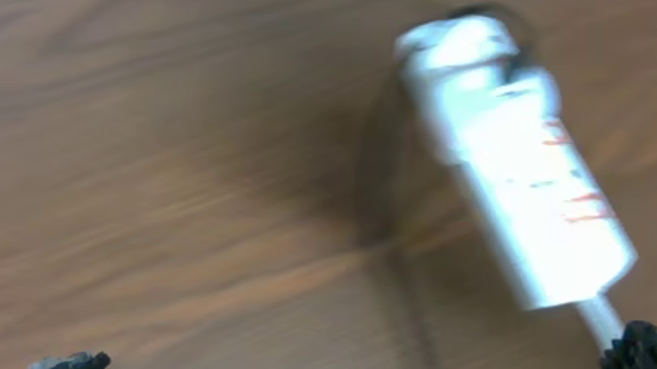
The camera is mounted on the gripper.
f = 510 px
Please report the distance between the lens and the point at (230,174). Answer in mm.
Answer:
356 mm.
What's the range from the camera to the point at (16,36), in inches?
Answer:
15.9 in.
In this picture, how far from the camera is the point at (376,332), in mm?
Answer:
314 mm.
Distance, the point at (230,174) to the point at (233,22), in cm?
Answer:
12.8 cm.
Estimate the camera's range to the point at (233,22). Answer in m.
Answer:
0.401 m.
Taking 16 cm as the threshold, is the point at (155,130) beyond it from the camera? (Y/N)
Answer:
Y.
